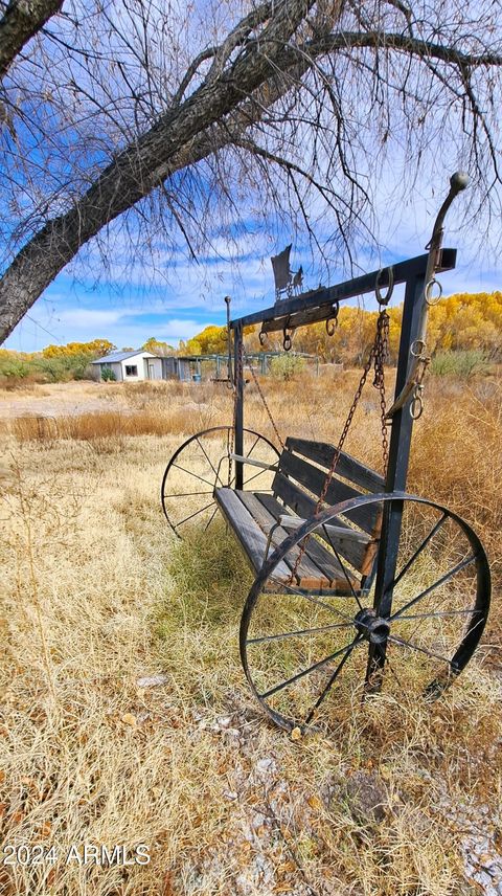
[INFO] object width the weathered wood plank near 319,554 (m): 0.07
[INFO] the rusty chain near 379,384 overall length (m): 0.97
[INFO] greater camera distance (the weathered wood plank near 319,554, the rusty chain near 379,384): weathered wood plank
